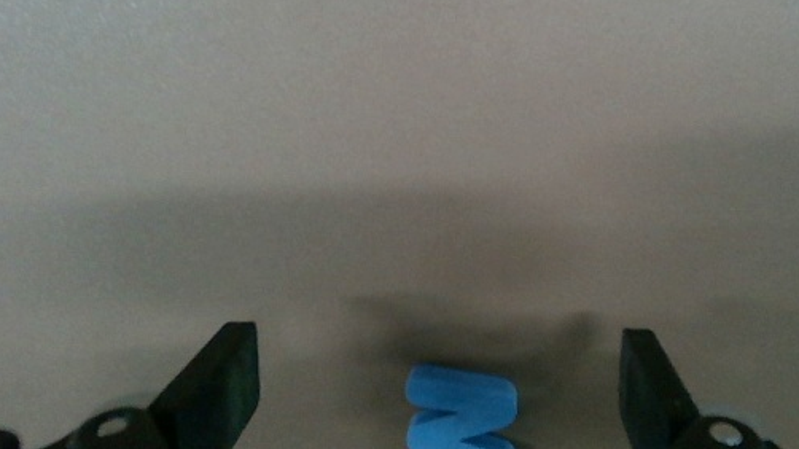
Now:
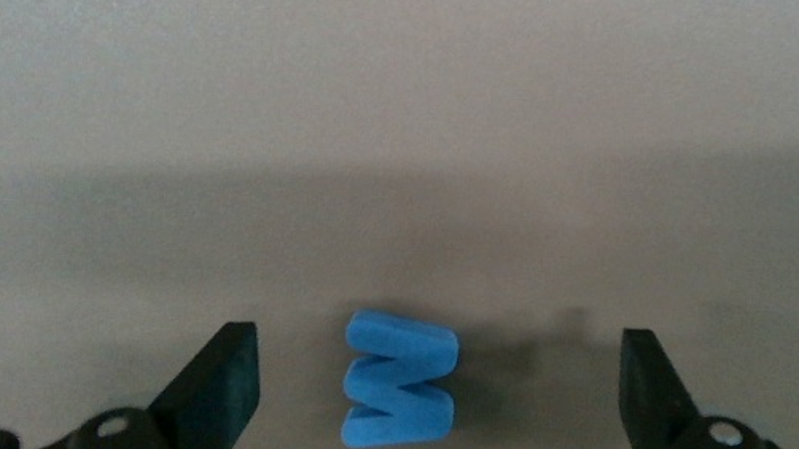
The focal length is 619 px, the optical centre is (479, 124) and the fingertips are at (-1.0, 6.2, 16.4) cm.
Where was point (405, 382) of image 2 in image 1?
[467, 435]
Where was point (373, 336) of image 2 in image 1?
[432, 391]
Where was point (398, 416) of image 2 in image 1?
out of view
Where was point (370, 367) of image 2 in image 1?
[431, 421]
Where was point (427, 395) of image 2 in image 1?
[489, 447]
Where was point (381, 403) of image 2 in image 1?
out of view
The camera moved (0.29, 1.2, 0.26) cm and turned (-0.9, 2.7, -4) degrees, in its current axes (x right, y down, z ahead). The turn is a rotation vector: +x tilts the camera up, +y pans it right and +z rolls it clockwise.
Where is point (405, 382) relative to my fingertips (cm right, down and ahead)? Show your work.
Match in image 1: (467, 435)
Lens distortion: small
Without the rotation = (467, 435) rotated by (0.9, -2.7, 4) degrees = (417, 421)
Disparity in y = 421 - 382 = 39 px
Pixels from centre = 421 - 124 = 297 px
Depth = (focal length * move down - pixels from centre * move ahead) / disparity = (619 * 1.2 - 297 * 0.26) / 39 = (742.8 - 77.22) / 39 = 665.58 / 39 = 17.1 cm
Right of the camera = (x - centre x) * depth / focal length = (405 - 479) * 17.1 / 619 = -2.0 cm
Down from the camera = (y - centre y) * depth / focal length = (382 - 124) * 17.1 / 619 = 7.1 cm
Offset = (right, down, depth) - fingertips = (-2.0, 7.1, 17.1) - (-1.0, 6.2, 16.4) = (-1.0, 0.9, 0.7) cm
If I closed now, would that point be between the fingertips? maybe
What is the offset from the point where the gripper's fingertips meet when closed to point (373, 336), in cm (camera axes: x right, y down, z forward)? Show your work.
Match in image 1: (432, 391)
Lens distortion: small
Without the rotation = (432, 391) rotated by (0.9, -2.7, 4) degrees = (385, 376)
Disparity in y = 376 - 336 = 40 px
Pixels from centre = 376 - 124 = 252 px
Depth = (focal length * move down - pixels from centre * move ahead) / disparity = (619 * 1.2 - 252 * 0.26) / 40 = (742.8 - 65.52) / 40 = 677.28 / 40 = 16.9 cm
Right of the camera = (x - centre x) * depth / focal length = (373 - 479) * 16.9 / 619 = -2.9 cm
Down from the camera = (y - centre y) * depth / focal length = (336 - 124) * 16.9 / 619 = 5.8 cm
Offset = (right, down, depth) - fingertips = (-2.9, 5.8, 16.9) - (-1.0, 6.2, 16.4) = (-1.9, -0.4, 0.5) cm
If I closed now, would that point be between the fingertips? maybe
